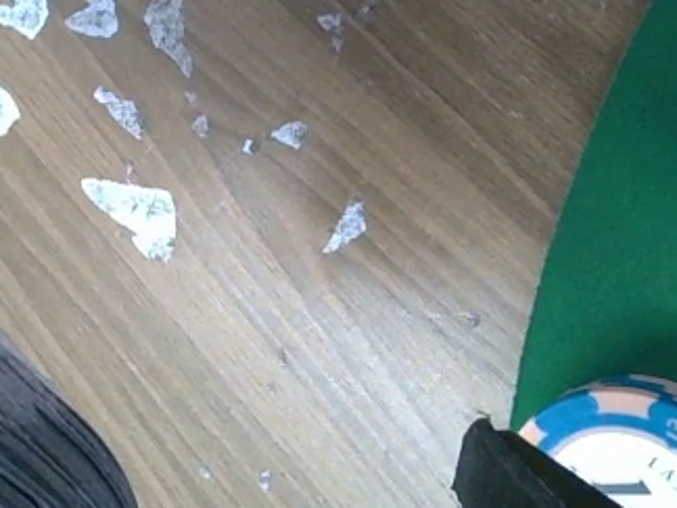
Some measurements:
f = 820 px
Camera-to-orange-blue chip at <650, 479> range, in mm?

142 millimetres.

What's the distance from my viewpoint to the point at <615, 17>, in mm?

150 millimetres.

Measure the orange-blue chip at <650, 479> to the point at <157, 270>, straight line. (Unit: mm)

119 millimetres.

